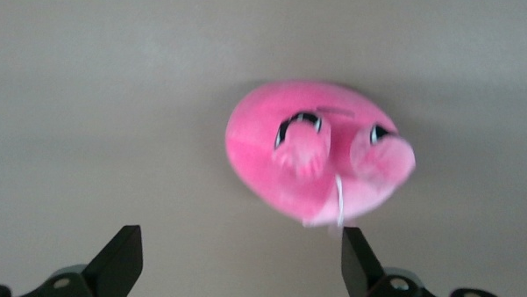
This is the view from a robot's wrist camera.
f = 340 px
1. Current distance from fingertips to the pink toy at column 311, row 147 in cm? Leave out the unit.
11.5
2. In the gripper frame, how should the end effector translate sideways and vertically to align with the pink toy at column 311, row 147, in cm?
4.7 to the right; 3.1 up
